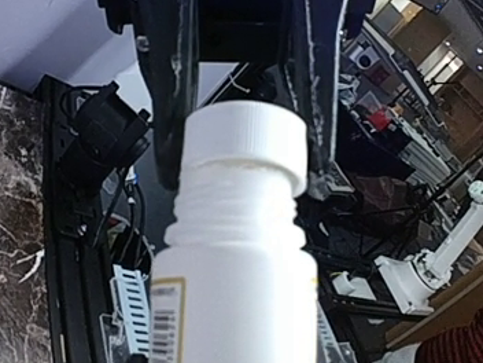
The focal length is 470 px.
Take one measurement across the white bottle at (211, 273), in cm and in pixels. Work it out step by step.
True span ~ 3.1 cm
Endpoints: (151, 273), (315, 275)
Span in pixels = sqrt((315 - 151)**2 + (275 - 273)**2) = 164 px
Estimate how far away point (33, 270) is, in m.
0.448
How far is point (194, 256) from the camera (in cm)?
8.1
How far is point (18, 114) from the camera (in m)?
0.609
